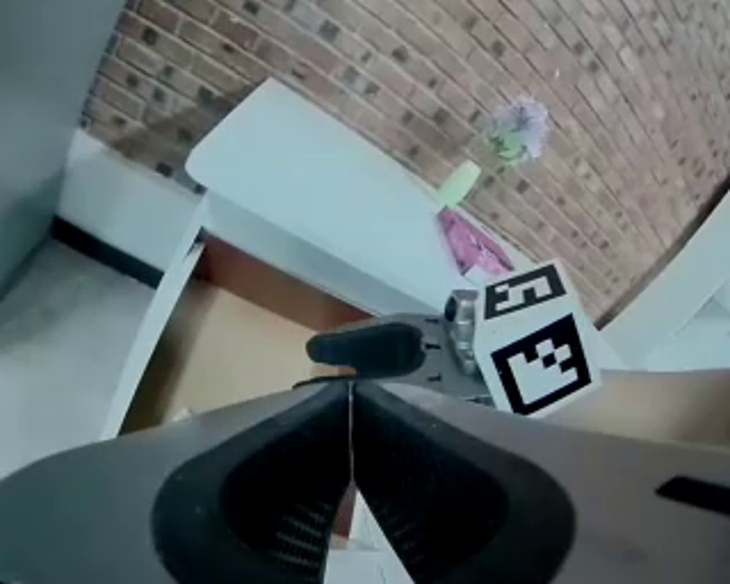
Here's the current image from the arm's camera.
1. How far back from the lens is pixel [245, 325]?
around 50.2 centimeters
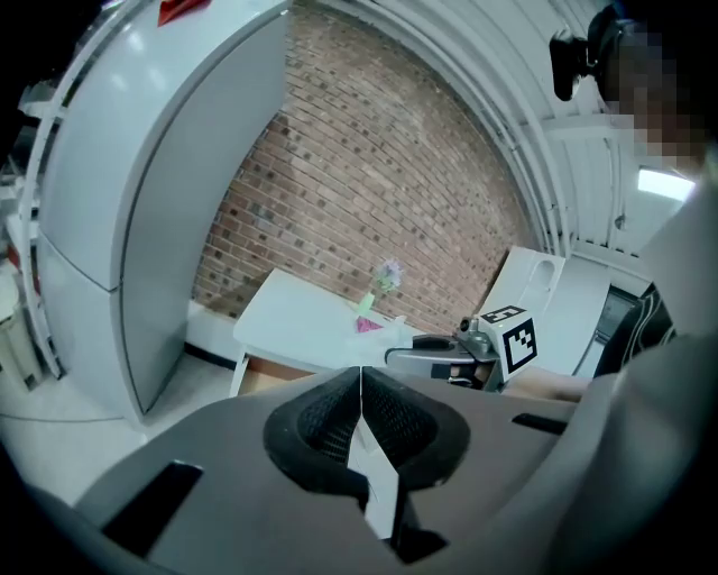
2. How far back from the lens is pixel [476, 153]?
around 110.0 centimeters
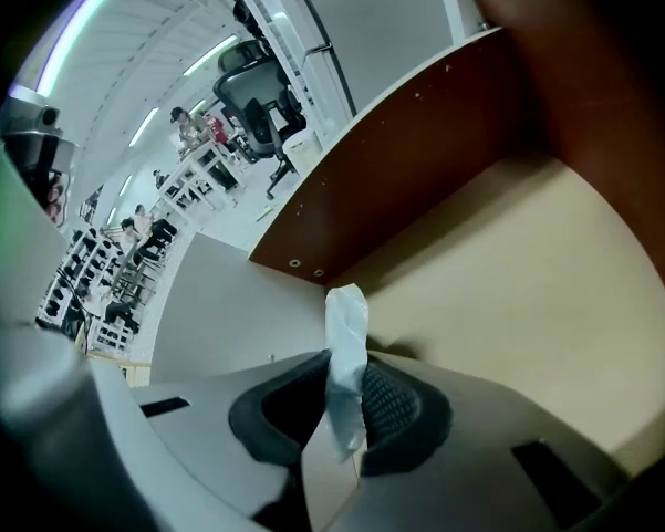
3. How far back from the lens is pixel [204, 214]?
around 227.1 centimeters
